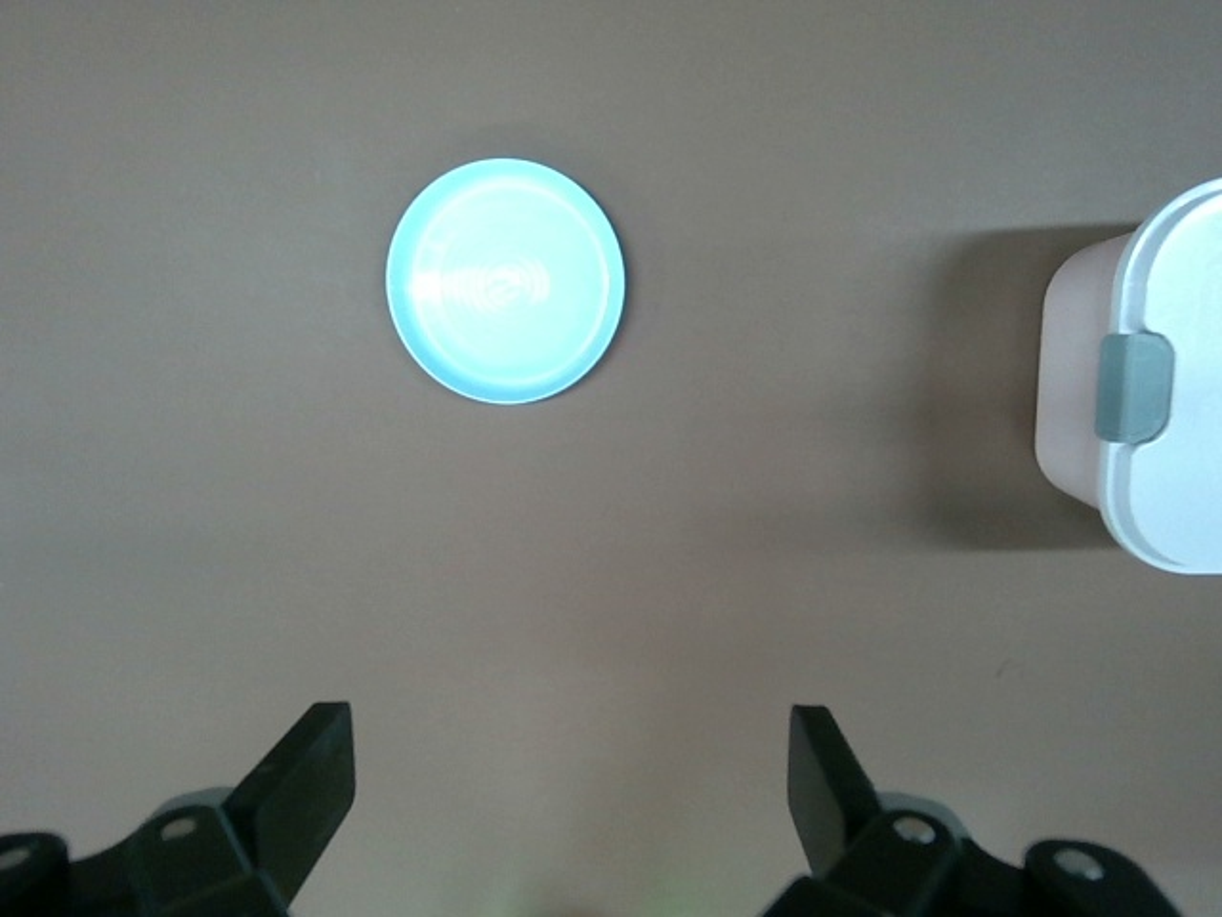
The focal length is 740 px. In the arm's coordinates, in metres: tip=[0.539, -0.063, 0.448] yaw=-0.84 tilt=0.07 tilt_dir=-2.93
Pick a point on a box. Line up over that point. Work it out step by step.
Box: pixel (1169, 411)
Where the gripper would land: (622, 462)
Gap right in the image ≈ 0.332 m
Gap up in the image ≈ 0.049 m
Image right, in the arm's axes = (cos(yaw), sin(yaw)) = (cos(-0.84), sin(-0.84)) = (0.667, -0.745)
Image up, in the arm's axes = (-sin(yaw), cos(yaw)) = (0.745, 0.667)
Move = gap right × image right + gap up × image up = 0.332 × (0.667, -0.745) + 0.049 × (0.745, 0.667) = (0.258, -0.215) m
New position = tip + move = (0.539, -0.063) + (0.258, -0.215) = (0.797, -0.278) m
Distance to move = √(0.258² + (-0.215)²) = 0.336 m
Lined up before moving (within 0.02 m)? 0.336 ≥ 0.02, so no
